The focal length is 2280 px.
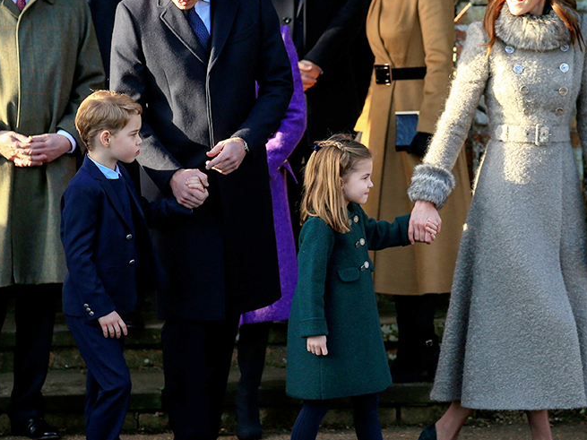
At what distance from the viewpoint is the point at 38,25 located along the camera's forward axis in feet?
31.3

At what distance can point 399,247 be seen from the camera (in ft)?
35.6

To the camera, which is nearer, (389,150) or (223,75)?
(223,75)

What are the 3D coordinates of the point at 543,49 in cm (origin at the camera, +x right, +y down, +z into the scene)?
(92, -62, 832)

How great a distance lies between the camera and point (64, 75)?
9573 mm

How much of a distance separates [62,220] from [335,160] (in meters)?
0.97

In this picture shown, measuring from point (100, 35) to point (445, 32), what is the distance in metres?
1.64

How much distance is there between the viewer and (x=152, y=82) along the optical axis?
8329 millimetres

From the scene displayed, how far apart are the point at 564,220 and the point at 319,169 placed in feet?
3.55

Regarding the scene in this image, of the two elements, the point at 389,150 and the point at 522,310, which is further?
the point at 389,150

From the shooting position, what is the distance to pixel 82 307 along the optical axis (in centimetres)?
779

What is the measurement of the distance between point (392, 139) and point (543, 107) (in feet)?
8.57

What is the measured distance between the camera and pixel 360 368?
7.70 meters

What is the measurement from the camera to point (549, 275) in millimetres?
8226

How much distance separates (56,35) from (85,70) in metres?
0.23

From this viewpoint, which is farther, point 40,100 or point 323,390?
point 40,100

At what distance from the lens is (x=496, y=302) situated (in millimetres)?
8279

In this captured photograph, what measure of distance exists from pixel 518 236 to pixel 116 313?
1523mm

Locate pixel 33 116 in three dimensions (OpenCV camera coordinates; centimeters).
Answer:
(-107, -43, 944)

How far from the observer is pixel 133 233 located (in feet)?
26.0

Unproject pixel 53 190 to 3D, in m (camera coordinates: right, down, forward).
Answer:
(-1.00, -0.12, 9.47)
